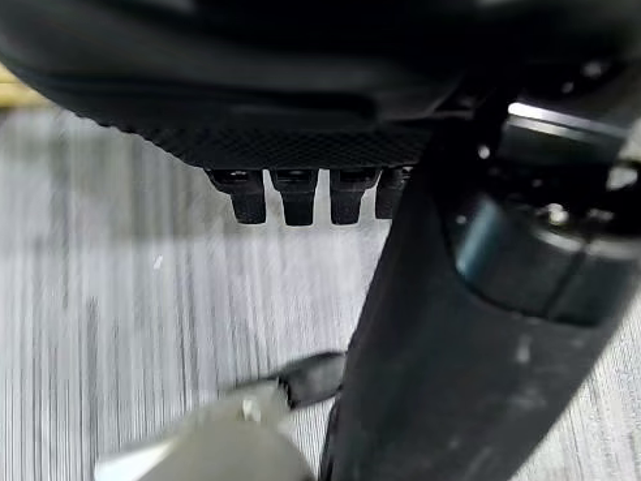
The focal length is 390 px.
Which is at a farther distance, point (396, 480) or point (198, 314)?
point (198, 314)

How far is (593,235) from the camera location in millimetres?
46

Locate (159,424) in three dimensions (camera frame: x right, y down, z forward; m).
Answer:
(-0.229, 0.262, 0.544)

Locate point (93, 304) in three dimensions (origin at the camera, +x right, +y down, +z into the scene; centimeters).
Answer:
(-33.3, 9.4, 57.2)

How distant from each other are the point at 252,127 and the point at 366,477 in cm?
7.1

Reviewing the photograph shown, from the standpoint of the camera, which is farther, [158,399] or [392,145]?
[158,399]

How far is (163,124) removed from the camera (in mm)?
65

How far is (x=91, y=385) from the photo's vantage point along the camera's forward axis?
21.52 inches

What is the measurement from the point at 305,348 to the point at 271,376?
0.212 feet

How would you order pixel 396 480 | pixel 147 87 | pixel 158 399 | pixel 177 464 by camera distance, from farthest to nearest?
pixel 158 399, pixel 177 464, pixel 396 480, pixel 147 87

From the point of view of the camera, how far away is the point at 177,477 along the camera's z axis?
11.0cm

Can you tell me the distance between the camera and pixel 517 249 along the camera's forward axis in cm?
4.6

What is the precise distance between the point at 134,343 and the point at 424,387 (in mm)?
596

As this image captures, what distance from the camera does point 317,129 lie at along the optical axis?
2.49 inches

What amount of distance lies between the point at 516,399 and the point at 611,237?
1.05 inches

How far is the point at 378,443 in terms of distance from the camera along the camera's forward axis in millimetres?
71

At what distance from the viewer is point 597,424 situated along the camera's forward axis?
2.013ft

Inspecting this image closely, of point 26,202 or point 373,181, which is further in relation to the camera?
point 26,202

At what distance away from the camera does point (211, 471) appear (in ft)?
0.366

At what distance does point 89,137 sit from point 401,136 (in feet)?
2.272

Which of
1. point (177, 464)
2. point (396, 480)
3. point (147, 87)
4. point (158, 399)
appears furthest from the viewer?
point (158, 399)

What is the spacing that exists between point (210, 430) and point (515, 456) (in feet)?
0.359

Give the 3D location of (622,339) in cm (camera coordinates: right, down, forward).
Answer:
(49.2, 16.2, 63.9)
